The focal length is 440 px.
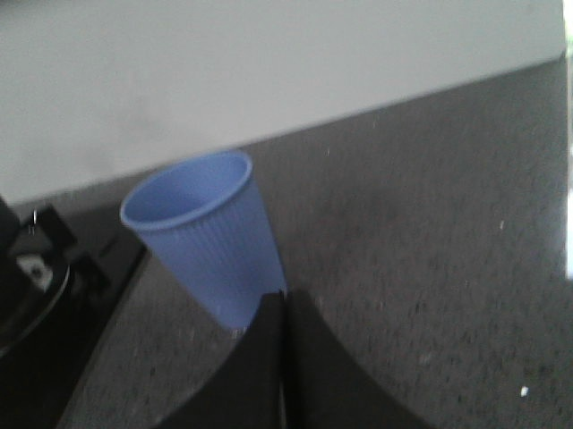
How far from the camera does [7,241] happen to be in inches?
14.20

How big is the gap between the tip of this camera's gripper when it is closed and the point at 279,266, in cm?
17.4

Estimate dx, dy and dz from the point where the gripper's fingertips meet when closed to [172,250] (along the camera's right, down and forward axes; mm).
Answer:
(-65, -7, 122)

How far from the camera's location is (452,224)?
31.2 cm

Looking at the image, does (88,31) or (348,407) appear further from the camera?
(88,31)

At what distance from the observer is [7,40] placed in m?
0.510

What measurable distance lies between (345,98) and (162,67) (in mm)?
219

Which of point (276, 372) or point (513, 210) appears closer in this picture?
point (276, 372)

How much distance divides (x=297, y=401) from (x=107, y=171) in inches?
23.20

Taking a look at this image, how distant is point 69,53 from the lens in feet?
1.688

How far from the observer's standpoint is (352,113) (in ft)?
1.744

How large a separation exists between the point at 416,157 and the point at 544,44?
8.73 inches

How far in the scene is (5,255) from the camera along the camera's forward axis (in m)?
0.360

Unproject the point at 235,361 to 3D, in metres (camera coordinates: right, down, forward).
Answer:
(-0.010, 0.028, 0.079)

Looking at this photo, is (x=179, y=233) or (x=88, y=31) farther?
(x=88, y=31)

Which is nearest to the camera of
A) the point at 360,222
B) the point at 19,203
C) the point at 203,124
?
the point at 360,222

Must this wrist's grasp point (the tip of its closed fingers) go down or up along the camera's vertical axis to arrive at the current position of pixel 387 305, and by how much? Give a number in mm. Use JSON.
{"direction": "down", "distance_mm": 30}

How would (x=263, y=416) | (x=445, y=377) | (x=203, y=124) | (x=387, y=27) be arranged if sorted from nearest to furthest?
(x=263, y=416)
(x=445, y=377)
(x=387, y=27)
(x=203, y=124)

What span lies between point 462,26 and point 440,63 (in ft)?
0.138

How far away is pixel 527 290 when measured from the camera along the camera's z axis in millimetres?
248

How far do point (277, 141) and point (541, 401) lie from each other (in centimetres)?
39.1

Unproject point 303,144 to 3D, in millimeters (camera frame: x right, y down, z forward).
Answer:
(16, -69, 498)

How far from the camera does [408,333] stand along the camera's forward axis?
0.249m

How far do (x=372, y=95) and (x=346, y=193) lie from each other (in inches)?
7.29

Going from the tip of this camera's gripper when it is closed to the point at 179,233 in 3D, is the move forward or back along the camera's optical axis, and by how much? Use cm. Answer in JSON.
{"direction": "forward", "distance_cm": 11.3}

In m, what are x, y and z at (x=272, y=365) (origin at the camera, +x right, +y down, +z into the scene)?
(-0.003, 0.028, 0.078)

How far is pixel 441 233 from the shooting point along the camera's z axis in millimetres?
308
